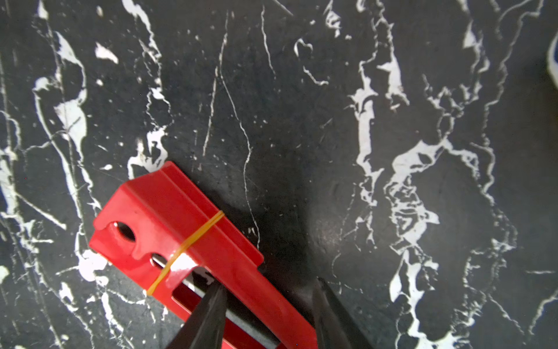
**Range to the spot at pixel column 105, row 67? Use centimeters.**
9.3 centimetres

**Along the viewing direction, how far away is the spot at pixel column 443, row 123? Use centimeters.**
9.5 centimetres

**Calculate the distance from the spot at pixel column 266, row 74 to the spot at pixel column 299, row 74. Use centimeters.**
1.6 centimetres

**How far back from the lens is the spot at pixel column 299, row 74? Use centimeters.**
9.3 centimetres

